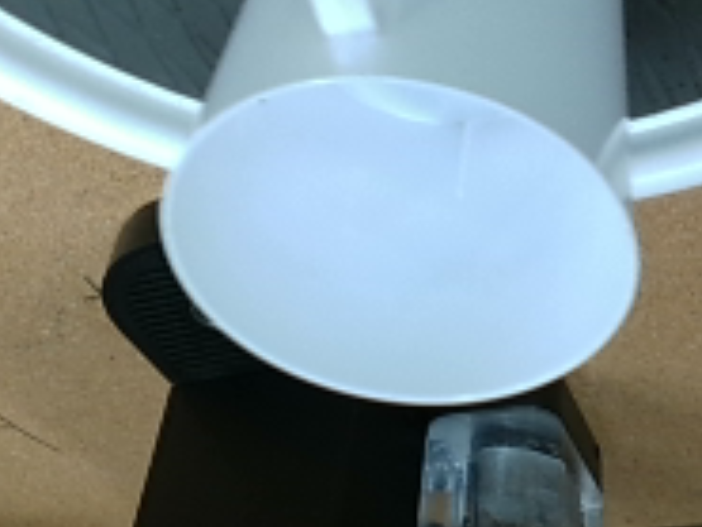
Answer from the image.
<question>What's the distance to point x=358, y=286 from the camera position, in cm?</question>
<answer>21.5 centimeters.</answer>
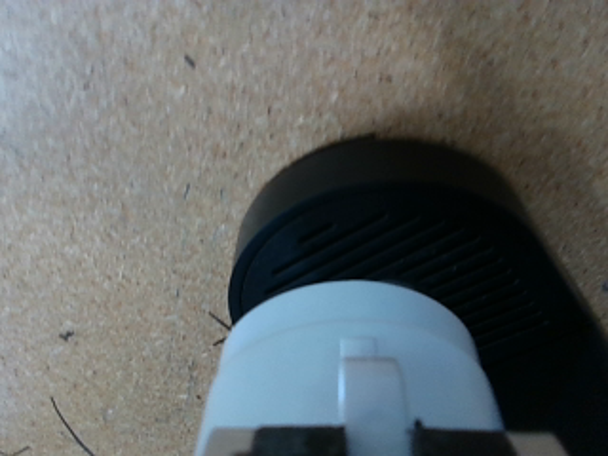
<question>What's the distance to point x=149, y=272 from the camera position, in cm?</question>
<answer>24.9 centimeters.</answer>
